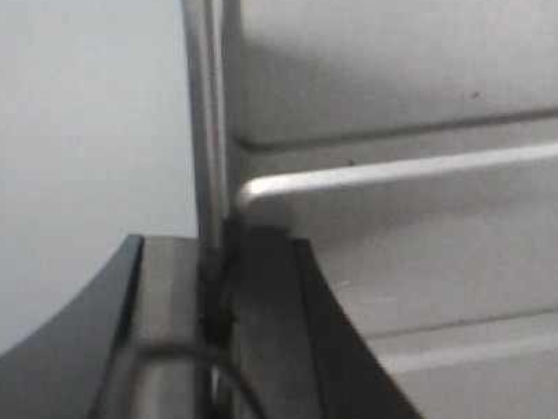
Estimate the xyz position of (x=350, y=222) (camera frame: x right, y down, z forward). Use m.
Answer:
(0.013, 0.002, 0.128)

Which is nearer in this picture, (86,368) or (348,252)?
(86,368)

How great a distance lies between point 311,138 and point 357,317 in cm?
4.2

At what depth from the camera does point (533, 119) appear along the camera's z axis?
0.131 meters

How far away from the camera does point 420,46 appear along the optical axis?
4.69 inches

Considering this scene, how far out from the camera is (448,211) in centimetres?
13.0

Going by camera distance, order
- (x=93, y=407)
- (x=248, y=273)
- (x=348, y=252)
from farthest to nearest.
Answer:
(x=348, y=252), (x=248, y=273), (x=93, y=407)

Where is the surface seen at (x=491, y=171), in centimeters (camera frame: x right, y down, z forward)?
(3.7, -0.7, 12.7)

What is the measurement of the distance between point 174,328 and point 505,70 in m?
0.073

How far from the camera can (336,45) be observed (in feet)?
0.382

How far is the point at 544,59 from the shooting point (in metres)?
0.126

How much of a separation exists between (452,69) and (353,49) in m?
0.018

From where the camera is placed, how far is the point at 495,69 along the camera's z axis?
124 mm

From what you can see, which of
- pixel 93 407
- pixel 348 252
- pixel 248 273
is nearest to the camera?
pixel 93 407

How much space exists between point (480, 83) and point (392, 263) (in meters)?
0.037

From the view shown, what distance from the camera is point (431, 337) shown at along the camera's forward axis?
152mm

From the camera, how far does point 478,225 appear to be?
0.438 ft

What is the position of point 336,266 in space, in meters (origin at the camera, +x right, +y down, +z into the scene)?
(0.011, 0.011, 0.136)

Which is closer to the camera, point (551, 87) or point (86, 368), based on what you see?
point (86, 368)

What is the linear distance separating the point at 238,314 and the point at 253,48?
46 mm

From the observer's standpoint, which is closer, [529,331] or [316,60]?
[316,60]

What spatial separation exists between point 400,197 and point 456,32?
3.0 cm

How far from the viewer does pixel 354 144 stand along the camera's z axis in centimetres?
12.5
